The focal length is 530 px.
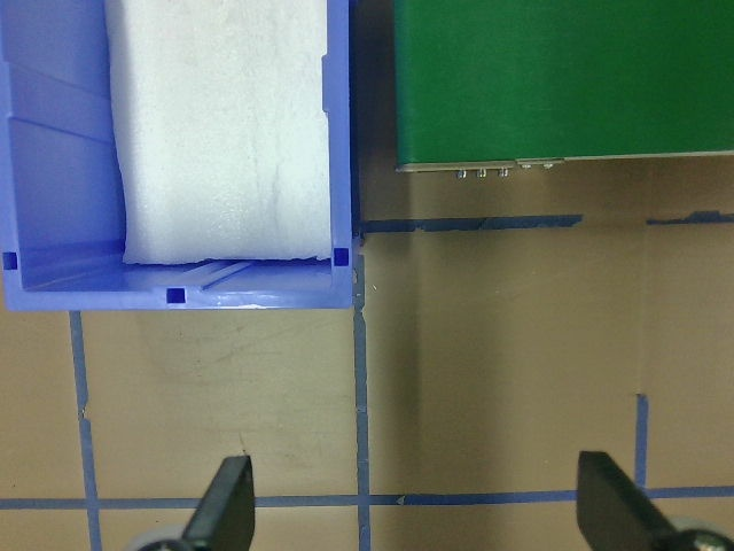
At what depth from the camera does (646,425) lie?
0.453m

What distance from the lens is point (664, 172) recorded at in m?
0.425

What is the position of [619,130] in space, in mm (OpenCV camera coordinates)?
(166, -96, 354)

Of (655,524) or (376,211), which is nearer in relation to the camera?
(655,524)

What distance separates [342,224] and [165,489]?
319 mm

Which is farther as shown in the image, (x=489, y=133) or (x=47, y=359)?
(x=47, y=359)

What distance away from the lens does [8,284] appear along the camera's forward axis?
0.304 m

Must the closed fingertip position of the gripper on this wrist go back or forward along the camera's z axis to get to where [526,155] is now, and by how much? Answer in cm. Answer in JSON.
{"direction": "forward", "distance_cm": 19.6}

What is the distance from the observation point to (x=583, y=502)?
14.2 cm

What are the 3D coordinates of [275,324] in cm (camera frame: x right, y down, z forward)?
(-8.1, 4.2, 44.6)

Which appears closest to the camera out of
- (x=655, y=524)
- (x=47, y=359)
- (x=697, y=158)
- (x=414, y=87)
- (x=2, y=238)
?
(x=655, y=524)

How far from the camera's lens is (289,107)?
39.4cm

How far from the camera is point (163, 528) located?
18.55 inches

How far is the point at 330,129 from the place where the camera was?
296 mm

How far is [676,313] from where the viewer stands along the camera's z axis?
440 mm

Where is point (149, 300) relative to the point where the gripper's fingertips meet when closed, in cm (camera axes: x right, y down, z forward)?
(-13.9, -4.4, 14.4)

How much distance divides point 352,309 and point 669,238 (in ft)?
0.870

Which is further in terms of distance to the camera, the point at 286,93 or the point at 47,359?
the point at 47,359

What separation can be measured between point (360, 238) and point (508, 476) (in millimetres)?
244

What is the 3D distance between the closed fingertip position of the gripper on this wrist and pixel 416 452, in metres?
0.314

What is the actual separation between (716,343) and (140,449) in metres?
0.500

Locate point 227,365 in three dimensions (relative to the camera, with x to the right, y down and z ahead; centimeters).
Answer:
(-12.3, 7.7, 45.1)

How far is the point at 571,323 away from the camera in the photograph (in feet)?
1.450

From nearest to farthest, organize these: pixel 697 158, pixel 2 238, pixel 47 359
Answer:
pixel 2 238 < pixel 697 158 < pixel 47 359

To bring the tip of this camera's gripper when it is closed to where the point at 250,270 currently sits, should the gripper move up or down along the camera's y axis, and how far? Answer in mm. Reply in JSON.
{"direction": "up", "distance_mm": 61}

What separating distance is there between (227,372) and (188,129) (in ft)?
0.657

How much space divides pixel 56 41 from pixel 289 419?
1.070ft
